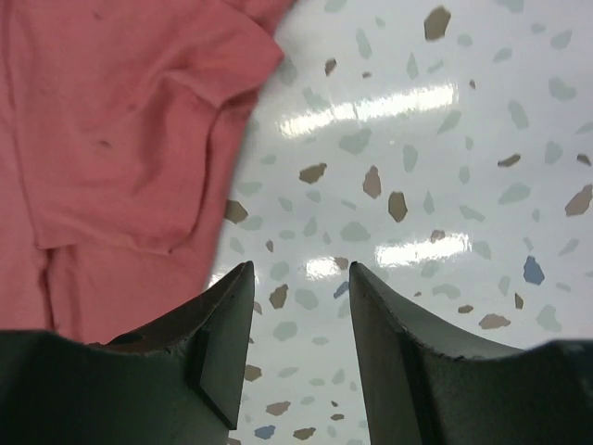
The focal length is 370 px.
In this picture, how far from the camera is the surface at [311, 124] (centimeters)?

Its depth is about 23.6 cm.

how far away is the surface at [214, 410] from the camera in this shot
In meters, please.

0.084 m from the camera.

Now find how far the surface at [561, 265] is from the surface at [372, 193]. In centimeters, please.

They're about 13.8 cm apart.

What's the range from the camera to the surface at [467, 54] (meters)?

I'd say 0.218 m.

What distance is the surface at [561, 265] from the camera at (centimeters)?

24.4 cm, roughly.

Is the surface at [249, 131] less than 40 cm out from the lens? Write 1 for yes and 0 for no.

1

